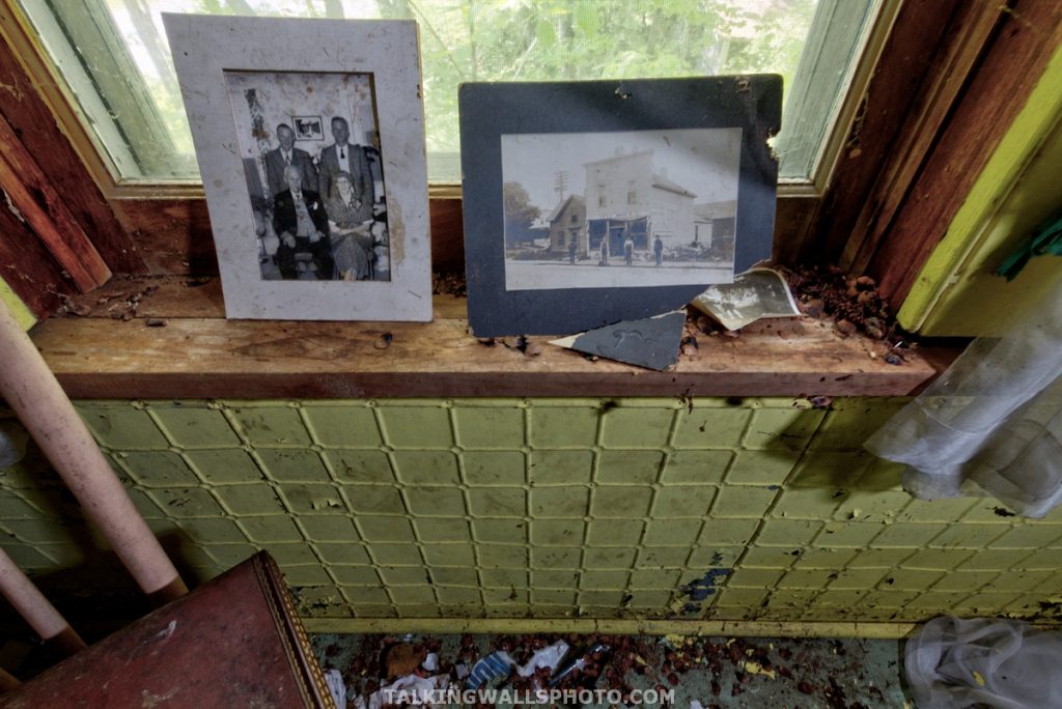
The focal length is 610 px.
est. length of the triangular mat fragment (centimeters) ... 10.7
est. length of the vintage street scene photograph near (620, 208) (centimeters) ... 18.0
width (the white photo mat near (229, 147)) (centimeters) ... 17.1
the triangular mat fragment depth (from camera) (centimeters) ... 49.0
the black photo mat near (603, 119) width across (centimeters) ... 26.2
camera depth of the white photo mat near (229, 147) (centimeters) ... 45.1
